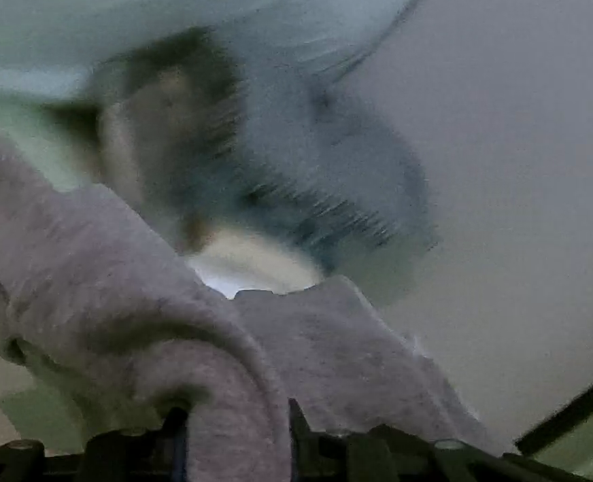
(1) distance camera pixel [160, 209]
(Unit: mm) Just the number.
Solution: 475
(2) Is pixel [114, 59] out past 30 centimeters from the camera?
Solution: Yes.
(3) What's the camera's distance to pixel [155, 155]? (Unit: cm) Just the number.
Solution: 50.5
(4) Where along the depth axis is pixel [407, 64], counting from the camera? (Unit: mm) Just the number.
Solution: 650
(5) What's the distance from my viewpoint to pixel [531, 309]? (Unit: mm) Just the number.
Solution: 569
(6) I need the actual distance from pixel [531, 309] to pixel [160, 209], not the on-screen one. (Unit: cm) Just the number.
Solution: 44.9
